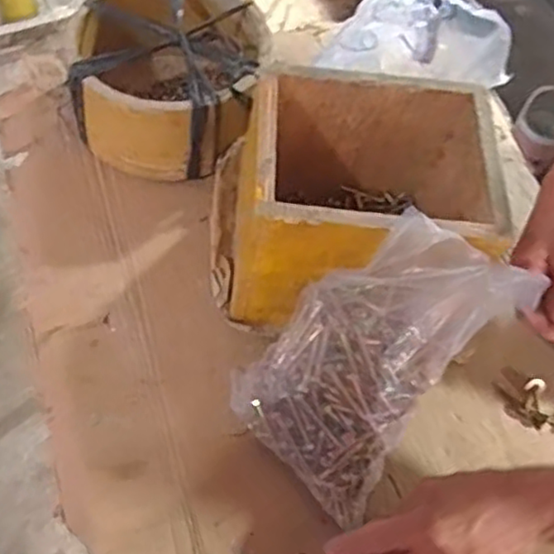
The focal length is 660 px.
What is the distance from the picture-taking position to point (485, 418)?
0.675 metres

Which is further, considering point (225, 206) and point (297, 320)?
point (225, 206)

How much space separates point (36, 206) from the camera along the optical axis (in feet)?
2.366

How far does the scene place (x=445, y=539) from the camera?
489mm

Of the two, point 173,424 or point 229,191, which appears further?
point 229,191

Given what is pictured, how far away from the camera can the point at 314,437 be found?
21.93 inches

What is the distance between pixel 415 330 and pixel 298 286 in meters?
0.112

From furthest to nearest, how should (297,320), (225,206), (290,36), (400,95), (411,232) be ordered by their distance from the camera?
1. (290,36)
2. (225,206)
3. (400,95)
4. (297,320)
5. (411,232)

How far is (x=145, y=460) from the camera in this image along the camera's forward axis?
1.908 ft

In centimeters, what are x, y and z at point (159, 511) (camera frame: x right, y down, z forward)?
(-10.3, 20.7, 55.9)

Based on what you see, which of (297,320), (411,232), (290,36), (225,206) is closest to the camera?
(411,232)

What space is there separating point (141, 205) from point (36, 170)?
129 mm

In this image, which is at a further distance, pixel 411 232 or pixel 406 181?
pixel 406 181

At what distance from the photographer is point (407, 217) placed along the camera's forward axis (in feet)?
1.759

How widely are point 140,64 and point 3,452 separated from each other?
2.997 feet

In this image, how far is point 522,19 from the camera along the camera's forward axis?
2643 millimetres

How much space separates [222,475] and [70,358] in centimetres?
18.8

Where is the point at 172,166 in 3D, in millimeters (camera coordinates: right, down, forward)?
(-119, -121, 739)

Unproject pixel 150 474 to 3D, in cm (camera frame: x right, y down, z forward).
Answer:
(-11.4, 17.9, 57.6)

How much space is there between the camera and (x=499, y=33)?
80.3 cm

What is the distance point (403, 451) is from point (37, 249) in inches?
16.87

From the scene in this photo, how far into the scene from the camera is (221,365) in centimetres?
63.8

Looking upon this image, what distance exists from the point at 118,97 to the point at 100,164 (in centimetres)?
10.5
